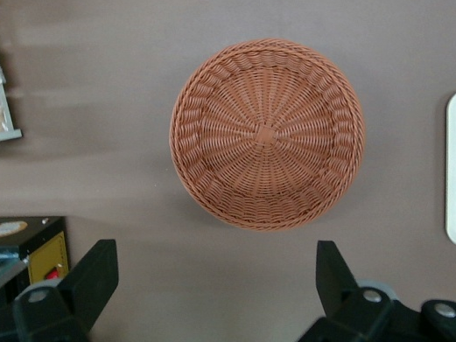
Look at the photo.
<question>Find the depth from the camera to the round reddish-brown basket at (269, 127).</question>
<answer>21.7 inches</answer>
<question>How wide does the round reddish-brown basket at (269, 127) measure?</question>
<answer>11.3 inches</answer>
